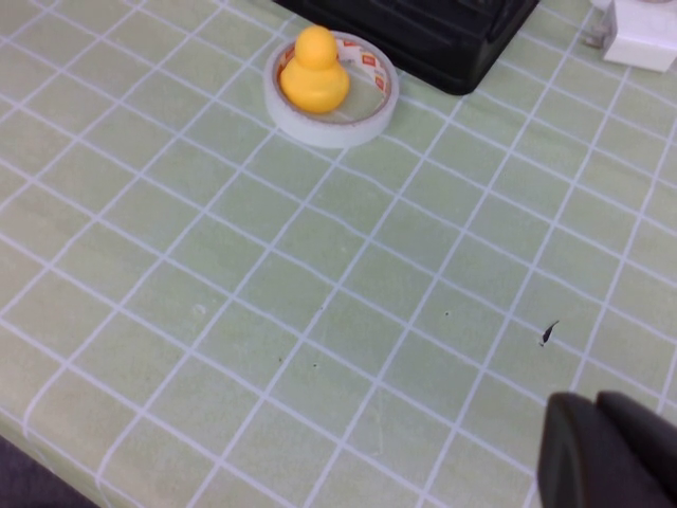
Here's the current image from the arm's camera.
From where the picture was taken, the spot at 646,113 is about 485 mm away.
From where the picture was taken, the spot at 410,459 is about 335 mm away.
From where the picture was taken, the spot at 648,161 is about 460 mm away.
From where the picture was taken, the spot at 659,88 is about 501 mm away.
